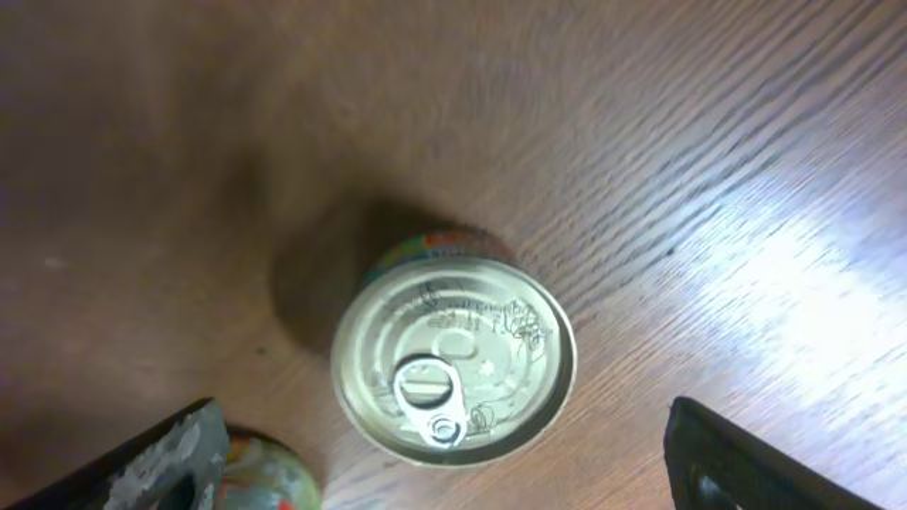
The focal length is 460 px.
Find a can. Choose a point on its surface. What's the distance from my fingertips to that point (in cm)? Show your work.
Where the fingertips would meet: pixel (448, 422), depth ≈ 9.5 cm
Can: pixel (454, 361), depth ≈ 14.2 cm
Forward = object depth − fingertip depth = 14.2 − 9.5 = 4.7 cm
Right of the fingertips ≈ 0.2 cm
Down from the fingertips ≈ -0.1 cm
Distance = √(forward² + right² + down²) = √(4.7² + 0.2² + (-0.1)²) = 4.7 cm
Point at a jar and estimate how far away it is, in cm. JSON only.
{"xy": [269, 482], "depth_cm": 17.5}
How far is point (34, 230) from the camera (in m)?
0.161
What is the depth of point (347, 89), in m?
0.148
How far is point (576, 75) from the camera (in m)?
0.148
